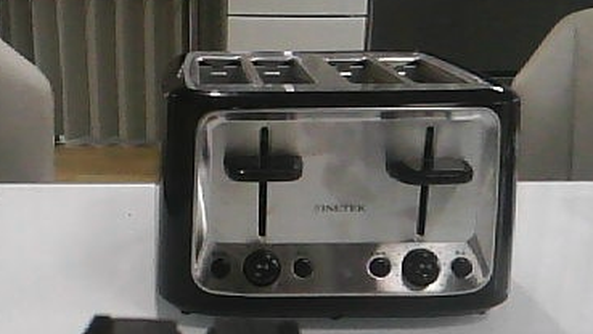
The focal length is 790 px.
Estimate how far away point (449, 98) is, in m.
0.547
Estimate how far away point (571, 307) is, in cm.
62.2
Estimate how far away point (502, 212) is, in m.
0.570
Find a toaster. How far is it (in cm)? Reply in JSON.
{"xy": [335, 183], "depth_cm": 56.1}
